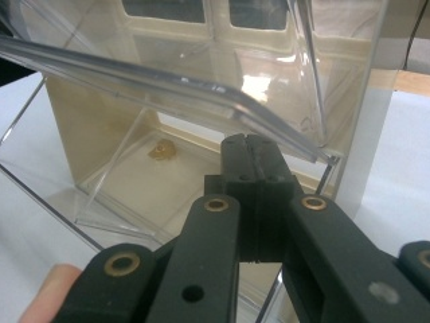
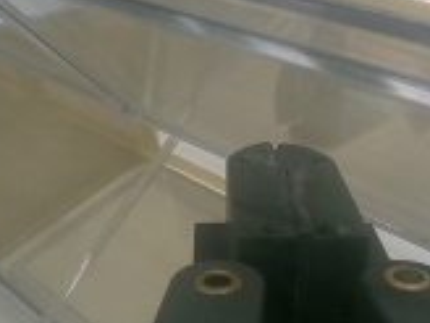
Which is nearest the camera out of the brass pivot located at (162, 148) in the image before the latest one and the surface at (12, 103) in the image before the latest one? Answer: the brass pivot located at (162, 148) in the image before the latest one
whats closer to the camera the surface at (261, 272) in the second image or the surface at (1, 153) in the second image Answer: the surface at (261, 272) in the second image
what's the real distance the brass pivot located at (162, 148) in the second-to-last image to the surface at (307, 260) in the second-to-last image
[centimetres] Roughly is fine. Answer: 29 centimetres
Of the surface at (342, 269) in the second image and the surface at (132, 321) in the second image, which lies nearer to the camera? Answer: the surface at (342, 269) in the second image
